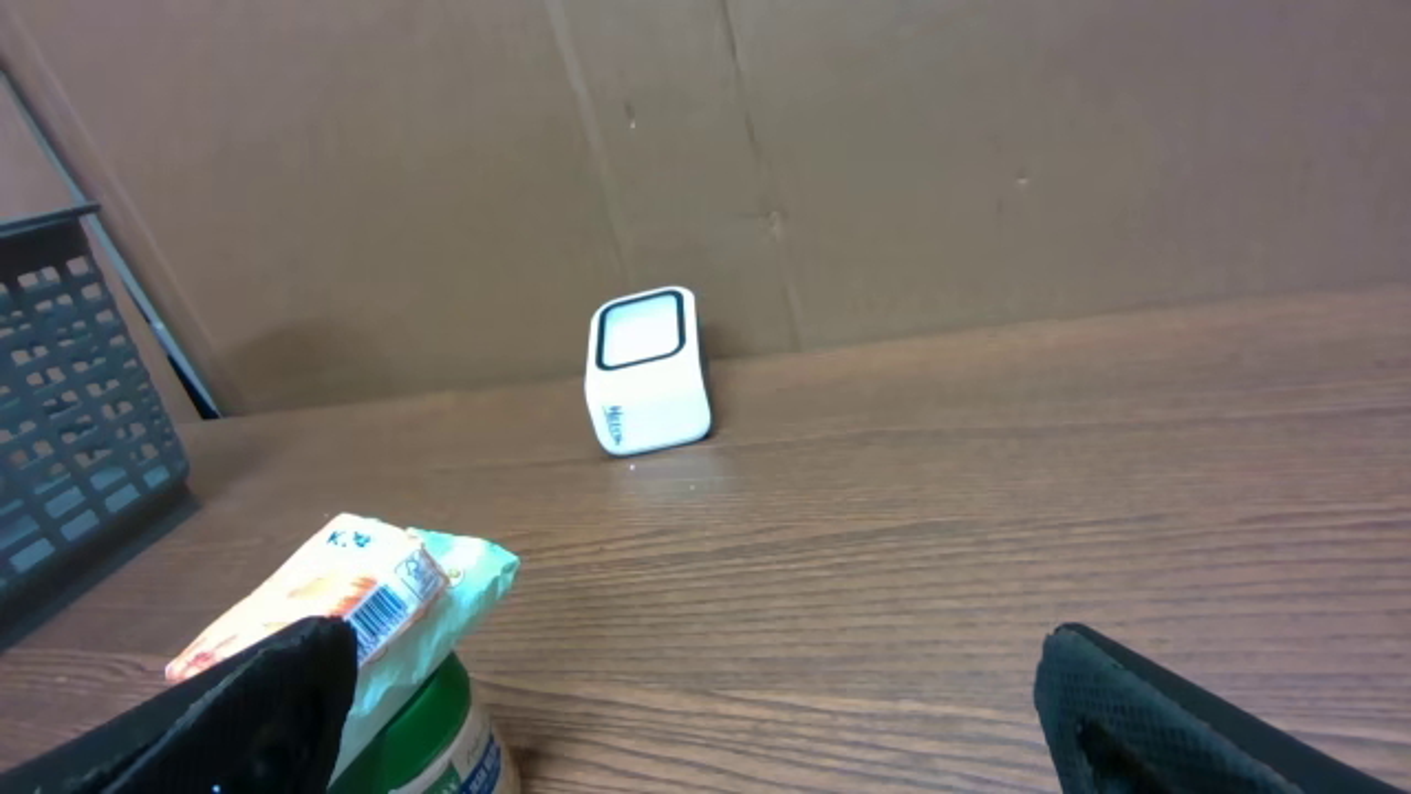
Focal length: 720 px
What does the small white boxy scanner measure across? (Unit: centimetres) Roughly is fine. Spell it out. Nine centimetres.
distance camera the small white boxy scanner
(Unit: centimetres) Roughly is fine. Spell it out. Fifty-three centimetres.
